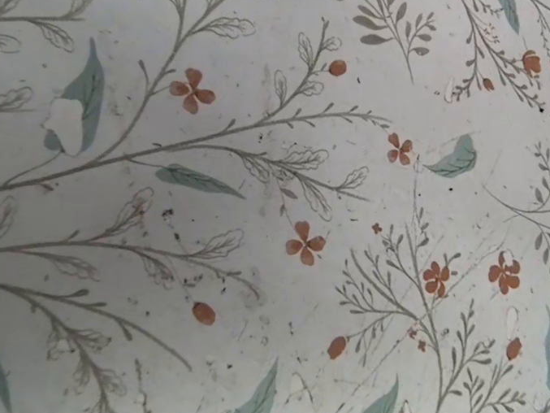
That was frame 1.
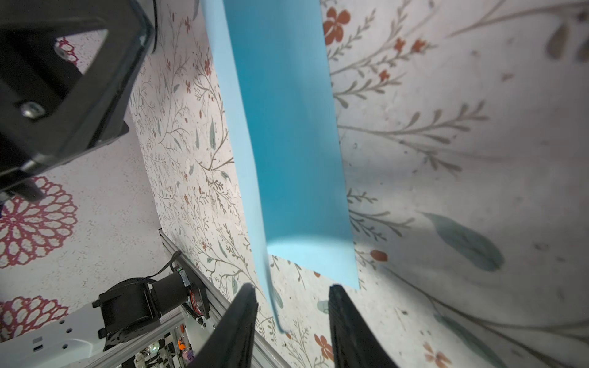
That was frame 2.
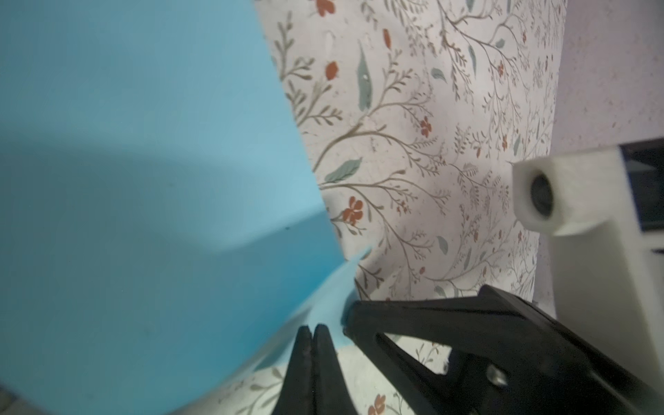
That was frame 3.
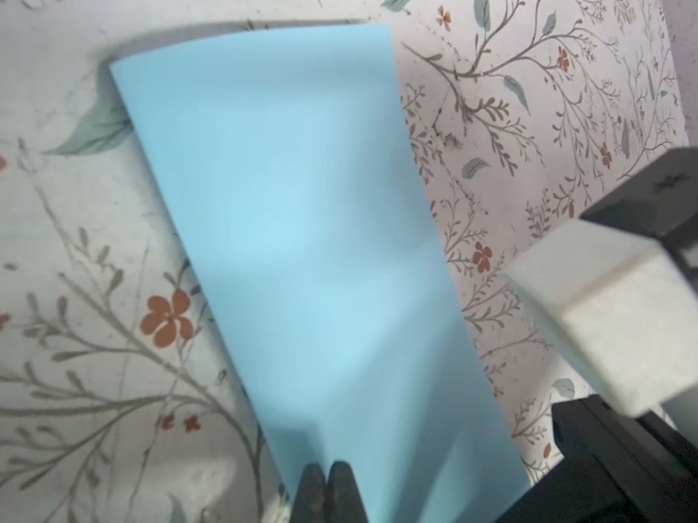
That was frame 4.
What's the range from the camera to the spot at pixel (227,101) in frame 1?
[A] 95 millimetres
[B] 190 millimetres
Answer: [B] 190 millimetres
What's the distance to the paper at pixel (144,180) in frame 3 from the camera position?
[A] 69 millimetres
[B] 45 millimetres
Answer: [A] 69 millimetres
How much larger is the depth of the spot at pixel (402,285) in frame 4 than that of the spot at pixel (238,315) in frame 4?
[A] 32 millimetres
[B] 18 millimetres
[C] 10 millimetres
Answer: [A] 32 millimetres
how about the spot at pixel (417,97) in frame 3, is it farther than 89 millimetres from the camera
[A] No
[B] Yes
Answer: [B] Yes
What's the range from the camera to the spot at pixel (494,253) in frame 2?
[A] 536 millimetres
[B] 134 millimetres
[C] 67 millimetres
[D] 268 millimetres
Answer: [C] 67 millimetres
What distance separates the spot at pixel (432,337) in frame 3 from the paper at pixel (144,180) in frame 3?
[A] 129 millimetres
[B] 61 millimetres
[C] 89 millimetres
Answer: [A] 129 millimetres
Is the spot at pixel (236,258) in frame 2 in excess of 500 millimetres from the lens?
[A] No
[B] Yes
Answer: [A] No
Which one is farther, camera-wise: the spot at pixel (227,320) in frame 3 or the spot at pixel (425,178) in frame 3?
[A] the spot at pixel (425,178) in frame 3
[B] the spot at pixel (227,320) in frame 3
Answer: [A] the spot at pixel (425,178) in frame 3
